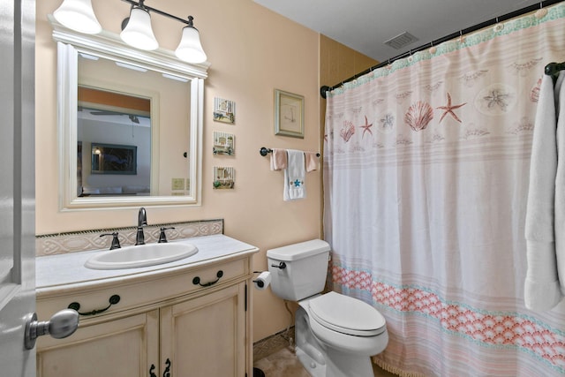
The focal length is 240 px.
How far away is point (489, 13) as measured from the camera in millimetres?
1689

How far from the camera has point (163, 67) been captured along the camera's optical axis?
4.41ft

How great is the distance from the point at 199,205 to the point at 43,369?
34.6 inches

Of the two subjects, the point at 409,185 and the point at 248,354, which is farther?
the point at 409,185

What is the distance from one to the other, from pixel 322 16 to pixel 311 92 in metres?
0.53

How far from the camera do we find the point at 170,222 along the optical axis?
1.35m

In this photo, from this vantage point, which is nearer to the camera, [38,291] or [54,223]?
[38,291]

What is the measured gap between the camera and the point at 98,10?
1180mm

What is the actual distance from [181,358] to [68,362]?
0.37 metres

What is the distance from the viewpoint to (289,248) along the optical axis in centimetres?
169

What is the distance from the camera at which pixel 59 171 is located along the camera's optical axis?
3.56 ft

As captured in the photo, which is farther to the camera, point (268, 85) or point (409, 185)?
point (268, 85)

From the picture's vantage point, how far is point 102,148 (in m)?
1.20

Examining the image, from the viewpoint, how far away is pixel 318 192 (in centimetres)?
203

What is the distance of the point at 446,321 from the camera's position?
1270 millimetres

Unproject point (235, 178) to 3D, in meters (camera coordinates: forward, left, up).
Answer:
(1.59, 0.31, 0.06)

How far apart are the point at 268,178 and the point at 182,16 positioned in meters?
1.11

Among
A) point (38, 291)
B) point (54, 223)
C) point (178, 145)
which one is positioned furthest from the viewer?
point (178, 145)

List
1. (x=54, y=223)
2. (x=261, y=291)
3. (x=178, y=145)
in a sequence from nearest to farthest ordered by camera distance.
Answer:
(x=54, y=223)
(x=178, y=145)
(x=261, y=291)

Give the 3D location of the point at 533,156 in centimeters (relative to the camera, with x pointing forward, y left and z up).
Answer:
(92, -97, 12)

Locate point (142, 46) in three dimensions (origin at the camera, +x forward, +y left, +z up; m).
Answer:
(1.20, 0.71, 0.72)

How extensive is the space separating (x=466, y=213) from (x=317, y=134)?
3.87ft

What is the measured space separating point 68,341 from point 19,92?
0.79 metres
